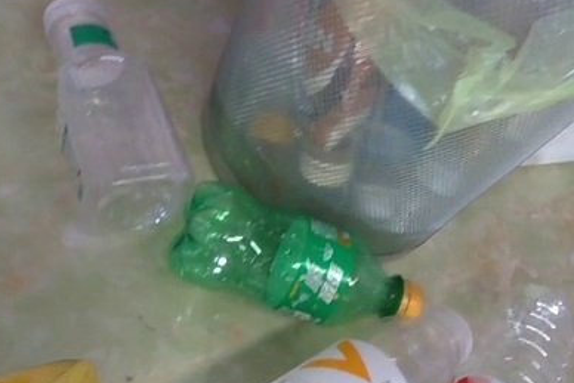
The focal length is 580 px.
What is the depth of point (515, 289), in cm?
50.0
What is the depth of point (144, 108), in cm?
35.1
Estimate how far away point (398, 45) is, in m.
0.272
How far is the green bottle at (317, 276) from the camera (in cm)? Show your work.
Physical size: about 15.3 cm
Opposite edges: (187, 223), (413, 316)
Size in the image = sqrt((413 - 187)^2 + (316 - 223)^2) = 244 px
Depth = focal length * physical size / size in the image = 580 * 15.3 / 244 = 36.4 cm
